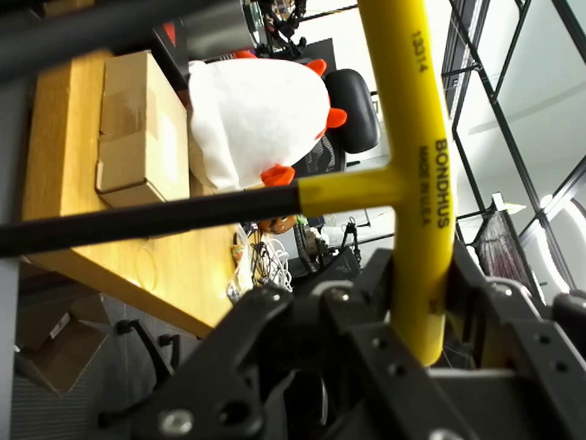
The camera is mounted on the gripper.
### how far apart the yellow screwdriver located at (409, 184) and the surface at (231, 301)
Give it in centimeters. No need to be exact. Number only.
60

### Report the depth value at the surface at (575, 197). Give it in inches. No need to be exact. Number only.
172

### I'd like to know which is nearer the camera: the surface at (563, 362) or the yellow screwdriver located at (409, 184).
surface at (563, 362)

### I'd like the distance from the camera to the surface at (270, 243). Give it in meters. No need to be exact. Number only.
1.02

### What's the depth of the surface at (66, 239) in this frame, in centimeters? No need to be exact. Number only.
13

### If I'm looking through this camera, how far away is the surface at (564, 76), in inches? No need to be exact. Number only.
161

